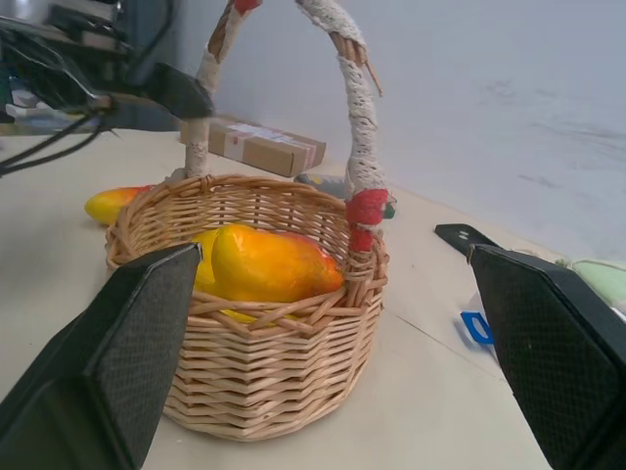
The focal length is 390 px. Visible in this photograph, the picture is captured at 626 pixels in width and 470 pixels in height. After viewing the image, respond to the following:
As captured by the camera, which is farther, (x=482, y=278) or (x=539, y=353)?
(x=482, y=278)

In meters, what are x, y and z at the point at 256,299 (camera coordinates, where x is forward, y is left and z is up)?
(0.241, 0.033, -0.041)

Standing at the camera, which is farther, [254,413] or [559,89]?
[559,89]

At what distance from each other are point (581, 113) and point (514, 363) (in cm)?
73.2

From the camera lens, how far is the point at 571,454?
6.2 centimetres

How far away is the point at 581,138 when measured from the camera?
644mm

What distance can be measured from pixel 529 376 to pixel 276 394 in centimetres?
17.7

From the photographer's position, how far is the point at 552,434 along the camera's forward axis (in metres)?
0.07

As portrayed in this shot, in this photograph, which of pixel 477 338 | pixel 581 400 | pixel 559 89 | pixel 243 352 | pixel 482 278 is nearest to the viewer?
pixel 581 400

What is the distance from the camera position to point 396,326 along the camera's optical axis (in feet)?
1.24

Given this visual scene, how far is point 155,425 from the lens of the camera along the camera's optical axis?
2.83 inches

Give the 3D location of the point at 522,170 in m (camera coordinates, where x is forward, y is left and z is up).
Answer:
(0.703, -0.387, 0.111)

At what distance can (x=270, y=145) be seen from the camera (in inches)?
30.31

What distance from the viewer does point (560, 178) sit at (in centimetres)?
67.1

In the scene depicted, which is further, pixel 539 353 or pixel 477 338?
pixel 477 338

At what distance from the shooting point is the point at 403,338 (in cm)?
36.2

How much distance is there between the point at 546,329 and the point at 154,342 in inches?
2.80

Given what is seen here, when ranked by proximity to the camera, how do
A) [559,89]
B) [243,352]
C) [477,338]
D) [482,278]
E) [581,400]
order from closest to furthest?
1. [581,400]
2. [482,278]
3. [243,352]
4. [477,338]
5. [559,89]

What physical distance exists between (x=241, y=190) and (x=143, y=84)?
0.14 metres

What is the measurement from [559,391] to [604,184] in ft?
2.39

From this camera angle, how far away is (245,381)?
0.699ft

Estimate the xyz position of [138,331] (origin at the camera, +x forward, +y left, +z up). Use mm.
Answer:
(66, 29, -17)

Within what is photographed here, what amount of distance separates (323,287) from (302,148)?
574 millimetres
